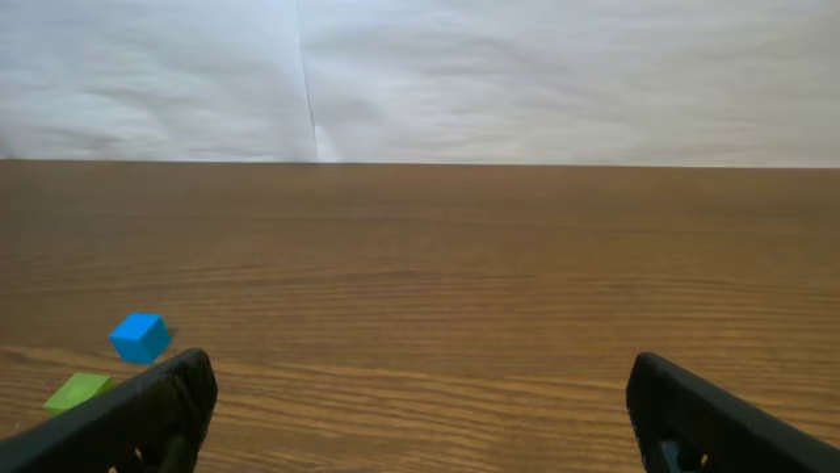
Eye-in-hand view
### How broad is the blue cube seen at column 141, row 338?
Just about 4.1 centimeters.

